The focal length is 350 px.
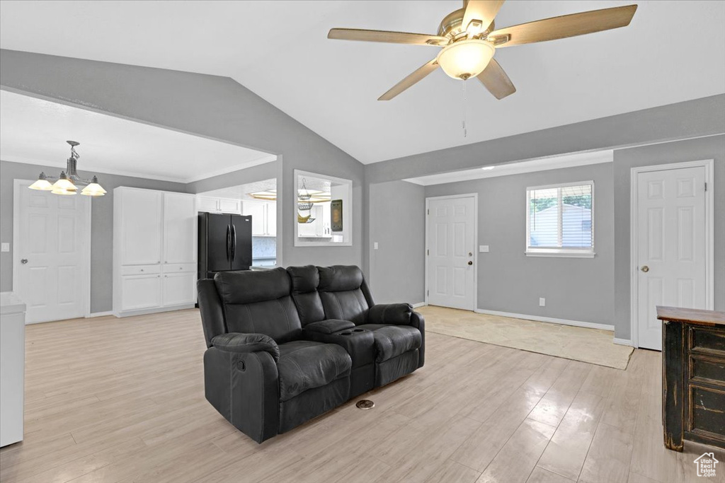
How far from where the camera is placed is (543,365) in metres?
3.47

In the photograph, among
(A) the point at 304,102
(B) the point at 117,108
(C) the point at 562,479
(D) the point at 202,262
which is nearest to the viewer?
(C) the point at 562,479

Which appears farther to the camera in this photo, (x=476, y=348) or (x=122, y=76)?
(x=476, y=348)

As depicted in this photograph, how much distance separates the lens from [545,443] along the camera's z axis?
2.15 meters

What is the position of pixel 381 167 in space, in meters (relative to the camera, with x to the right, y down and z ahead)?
(0.27, -1.02, 4.91)

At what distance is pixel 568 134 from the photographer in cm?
341

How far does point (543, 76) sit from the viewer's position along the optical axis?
9.42 feet

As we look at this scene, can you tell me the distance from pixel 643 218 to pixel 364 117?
3302mm

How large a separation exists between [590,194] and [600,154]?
65 centimetres

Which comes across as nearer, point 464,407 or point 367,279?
point 464,407

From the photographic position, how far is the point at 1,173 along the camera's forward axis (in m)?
4.93

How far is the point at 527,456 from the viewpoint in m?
2.01

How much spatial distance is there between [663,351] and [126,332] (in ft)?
18.4

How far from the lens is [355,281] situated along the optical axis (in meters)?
3.58

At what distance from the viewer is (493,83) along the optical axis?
6.89 feet

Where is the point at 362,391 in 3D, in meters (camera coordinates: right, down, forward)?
(0.00, 1.16, 2.73)

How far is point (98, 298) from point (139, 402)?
158 inches

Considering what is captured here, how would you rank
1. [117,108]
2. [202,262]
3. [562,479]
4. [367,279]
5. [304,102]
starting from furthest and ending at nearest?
[202,262] > [367,279] > [304,102] > [117,108] > [562,479]

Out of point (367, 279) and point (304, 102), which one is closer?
point (304, 102)

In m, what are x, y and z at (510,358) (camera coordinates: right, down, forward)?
(1.54, 1.22, 3.68)

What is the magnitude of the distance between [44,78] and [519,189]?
563 cm

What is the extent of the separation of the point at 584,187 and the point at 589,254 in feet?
3.10

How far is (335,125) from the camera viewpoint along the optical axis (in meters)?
4.17
